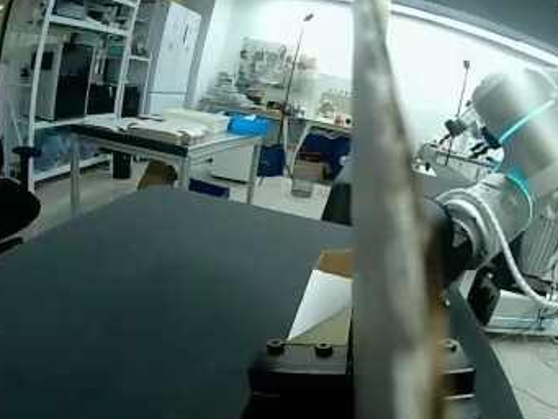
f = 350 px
Taking depth into account, point (215, 20) and point (434, 71) are 3.02 m apart.
In camera coordinates, point (215, 20) has a depth of 4.04 m.
In the depth comparison of point (99, 269) and point (103, 43), the closer one is point (99, 269).
The depth of point (455, 59) is 3.85 m.
The camera sees point (334, 244) at a depth of 0.65 m.
The depth of point (103, 326) is 0.34 m.
The Euclidean distance from point (103, 43) to point (455, 59) measures 4.31 m.
